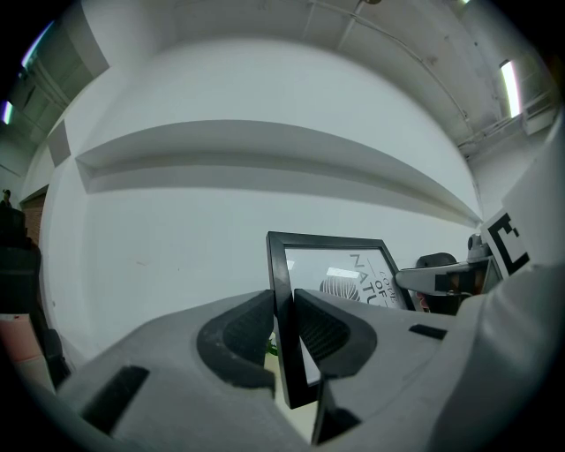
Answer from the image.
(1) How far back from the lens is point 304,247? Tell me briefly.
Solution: The estimated depth of point 304,247 from the camera is 14.8 centimetres.
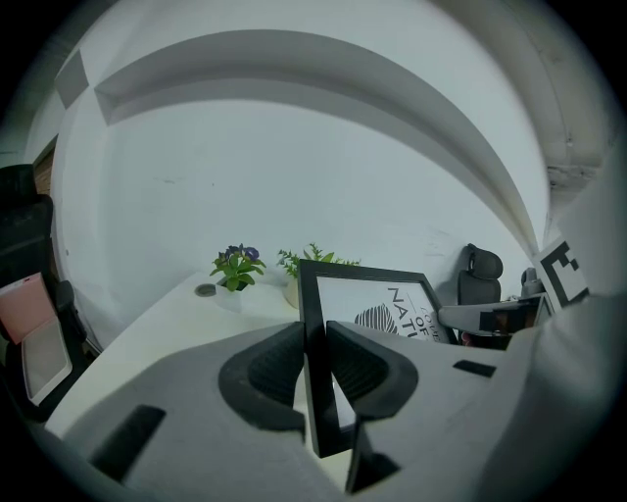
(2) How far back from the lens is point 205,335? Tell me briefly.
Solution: The estimated depth of point 205,335 from the camera is 22.1 centimetres.
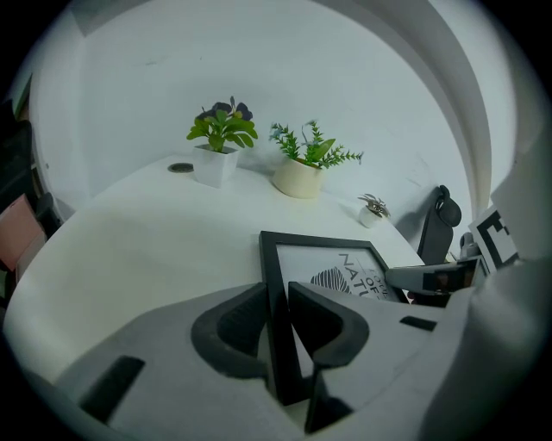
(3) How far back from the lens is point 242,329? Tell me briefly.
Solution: The estimated depth of point 242,329 from the camera is 6.7 centimetres.
